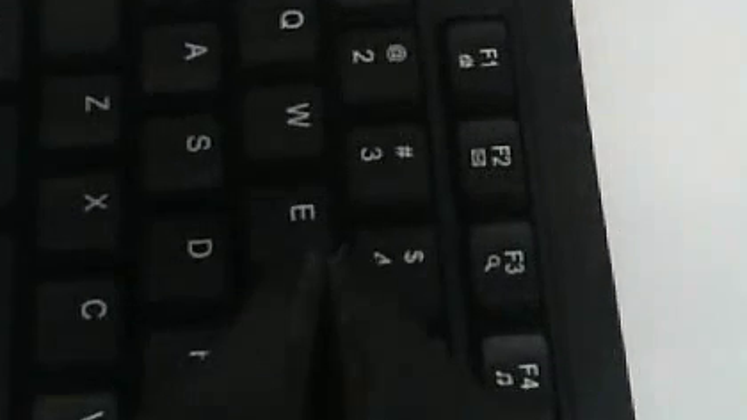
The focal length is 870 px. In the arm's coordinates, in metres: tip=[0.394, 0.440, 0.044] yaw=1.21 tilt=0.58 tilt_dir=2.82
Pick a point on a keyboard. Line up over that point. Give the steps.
Keyboard: pixel (160, 73)
Spot straight below the gripper: (322, 351)
Offset right in the picture ≈ -0.030 m
Offset up in the picture ≈ 0.049 m
Picture right, in the arm's axes = (cos(yaw), sin(yaw)) = (cos(1.21), sin(1.21)) = (0.353, 0.936)
Picture up, in the arm's axes = (-sin(yaw), cos(yaw)) = (-0.936, 0.353)
Move = offset right × picture right + offset up × picture up = -0.030 × (0.353, 0.936) + 0.049 × (-0.936, 0.353) = (-0.056, -0.011) m
Target = tip + move = (0.394, 0.440) + (-0.056, -0.011) = (0.338, 0.429) m
Distance to move = √((-0.056)² + (-0.011)²) = 0.057 m
Already lined up (within 0.02 m)? 0.057 ≥ 0.02, so no
